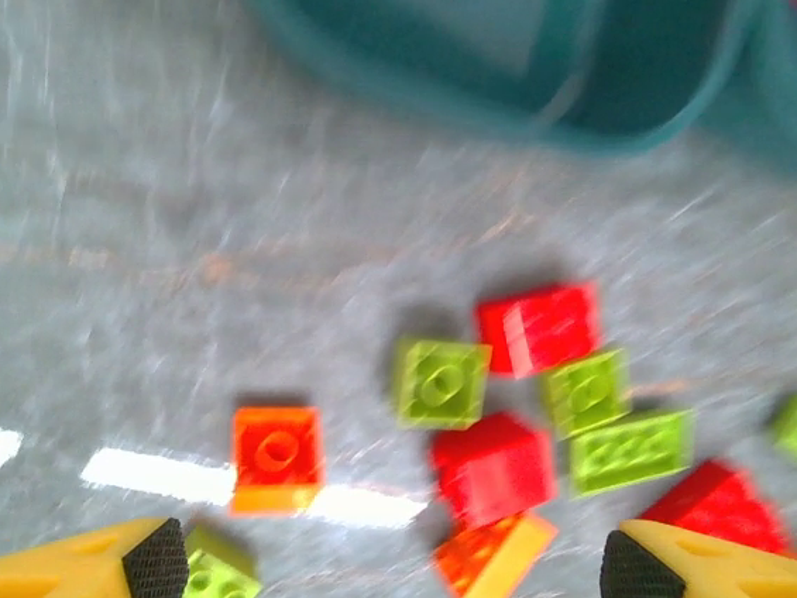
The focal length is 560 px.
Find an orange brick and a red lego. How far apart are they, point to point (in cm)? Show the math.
Orange brick: pixel (483, 563), depth ≈ 23.4 cm
Red lego: pixel (539, 330), depth ≈ 23.2 cm
Offset in the image plane ≈ 10.1 cm
Depth offset = 23.4 - 23.2 = 0.2 cm
Total distance = sqrt(offset in the image plane^2 + depth offset^2) = sqrt(10.1^2 + 0.2^2) = 10.1 cm
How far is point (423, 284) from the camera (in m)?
0.232
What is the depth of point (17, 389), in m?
0.195
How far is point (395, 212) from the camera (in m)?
0.223
